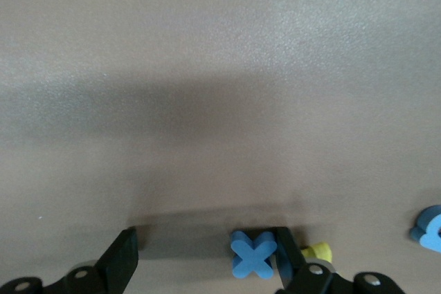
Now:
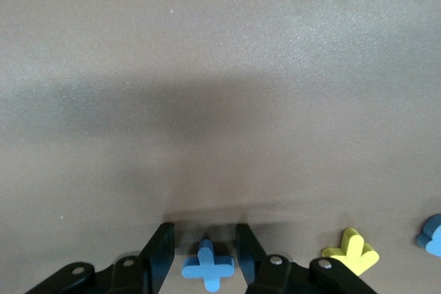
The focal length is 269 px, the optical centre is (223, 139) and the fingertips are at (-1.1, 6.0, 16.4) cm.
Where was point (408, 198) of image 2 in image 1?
[400, 191]
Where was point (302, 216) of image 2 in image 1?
[296, 214]
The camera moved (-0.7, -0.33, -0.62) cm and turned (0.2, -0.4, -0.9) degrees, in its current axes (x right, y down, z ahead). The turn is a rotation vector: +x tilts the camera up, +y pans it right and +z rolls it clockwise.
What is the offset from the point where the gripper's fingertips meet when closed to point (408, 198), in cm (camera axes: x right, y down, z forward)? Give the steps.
Same point in image 1: (400, 191)
Lens distortion: small
Without the rotation = (400, 191) rotated by (-0.2, 0.4, 0.9) degrees = (402, 195)
Disparity in x = 402 - 408 = -6 px, too small to triangulate
Depth ~ 14.5 cm
Right of the camera ~ 10.1 cm
Down from the camera ~ 3.3 cm
From the fingertips = (right, down, depth) - fingertips = (10.1, 3.3, 14.5) - (-1.1, 6.0, 16.4) = (11.2, -2.7, -1.9) cm
Would closing now pinch that exact spot? no
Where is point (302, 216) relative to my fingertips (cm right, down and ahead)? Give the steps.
Same point in image 1: (296, 214)
Lens distortion: small
Without the rotation = (296, 214) rotated by (-0.2, 0.4, 0.9) degrees = (297, 216)
Disparity in x = 297 - 302 = -5 px, too small to triangulate
Depth ~ 14.9 cm
Right of the camera = (x - centre x) * depth / focal length = (302 - 223) * 14.9 / 269 = 4.4 cm
Down from the camera = (y - centre y) * depth / focal length = (216 - 139) * 14.9 / 269 = 4.3 cm
From the fingertips = (right, down, depth) - fingertips = (4.4, 4.3, 14.9) - (-1.1, 6.0, 16.4) = (5.5, -1.7, -1.5) cm
Would closing now pinch that exact spot? no
